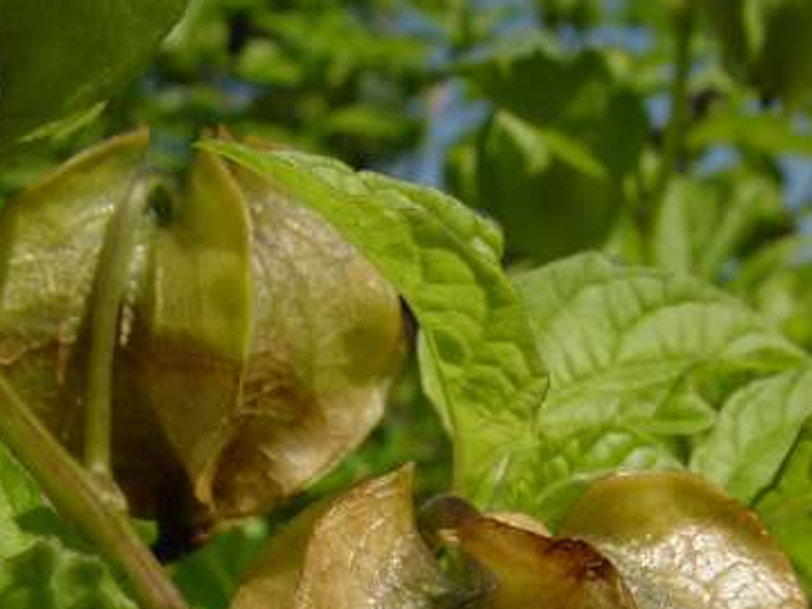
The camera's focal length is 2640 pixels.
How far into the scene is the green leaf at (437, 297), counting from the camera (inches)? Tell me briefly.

5.9 inches from the camera.

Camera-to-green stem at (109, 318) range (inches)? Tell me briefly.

The depth is 6.5 inches.

